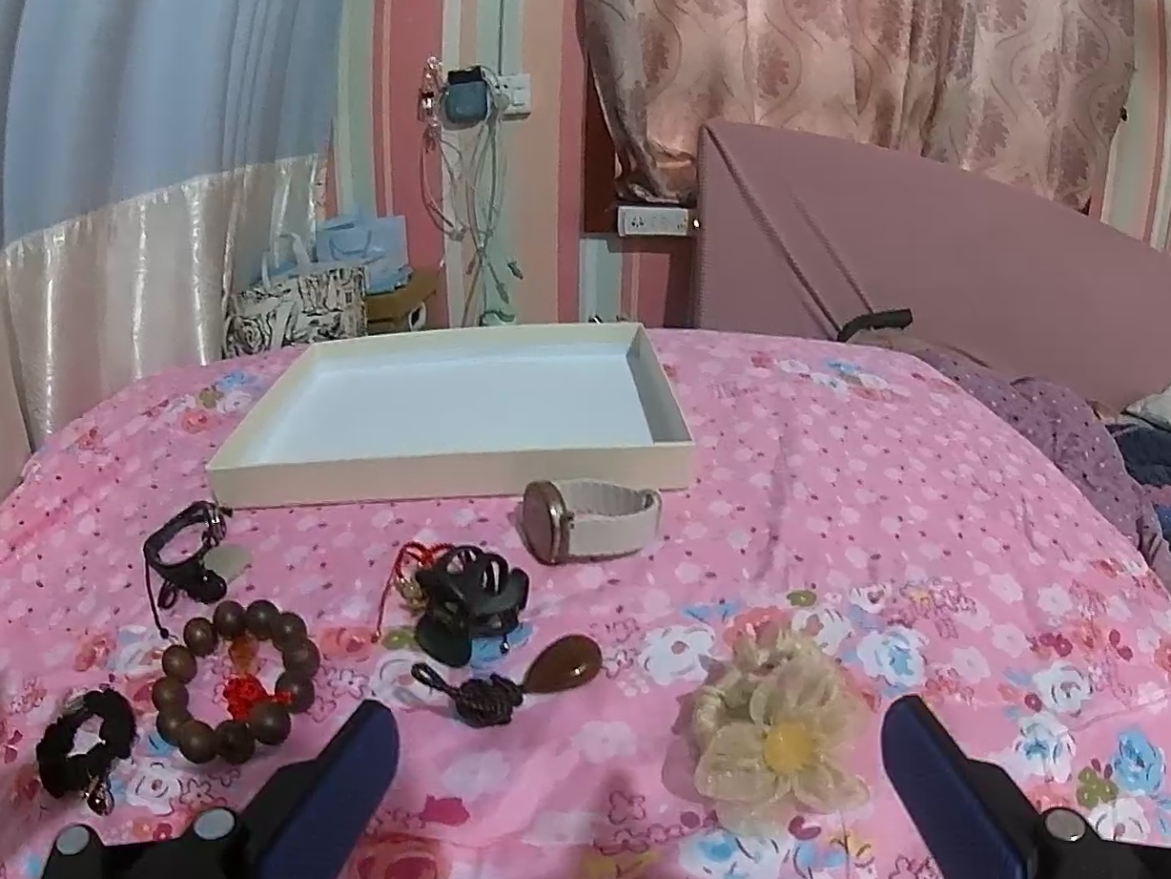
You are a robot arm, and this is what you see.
Operator: Which way, right or left in the camera's view, would the white-strap watch near 574,519 move if kicked on the side turned away from the cream fabric flower near 775,722?
Robot: right
Operator: If I want to set a napkin beside the white-strap watch near 574,519 on the side facing the cream fabric flower near 775,722, which side of the white-strap watch near 574,519 is that in the image, right or left?
Robot: right
Operator: For the part of the pink headboard near 817,231 to be deleted by the crop, which half of the frame should be trimmed off, left or right?
Robot: right
